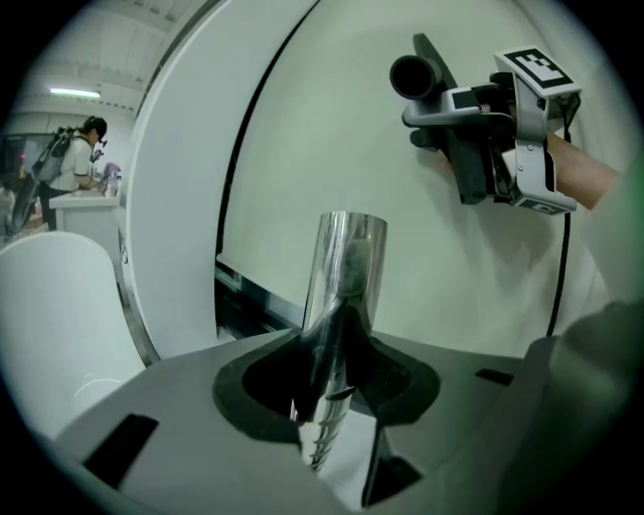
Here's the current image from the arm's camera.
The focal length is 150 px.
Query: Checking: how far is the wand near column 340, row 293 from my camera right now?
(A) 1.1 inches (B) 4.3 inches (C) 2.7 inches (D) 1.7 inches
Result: (C)
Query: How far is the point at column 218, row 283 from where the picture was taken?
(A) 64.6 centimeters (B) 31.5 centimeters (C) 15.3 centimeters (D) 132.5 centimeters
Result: (A)
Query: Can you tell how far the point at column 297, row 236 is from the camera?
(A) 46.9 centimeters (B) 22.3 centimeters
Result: (B)
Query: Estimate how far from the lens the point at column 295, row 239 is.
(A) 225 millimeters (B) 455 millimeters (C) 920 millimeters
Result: (A)
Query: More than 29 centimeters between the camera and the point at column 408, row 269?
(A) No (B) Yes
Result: (A)
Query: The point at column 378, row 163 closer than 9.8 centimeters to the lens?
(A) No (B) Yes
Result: (A)
